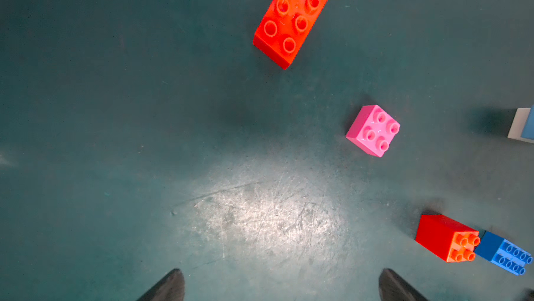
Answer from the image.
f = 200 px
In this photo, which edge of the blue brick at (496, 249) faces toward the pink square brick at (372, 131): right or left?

left

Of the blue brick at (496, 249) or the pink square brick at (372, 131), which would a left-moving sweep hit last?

the pink square brick

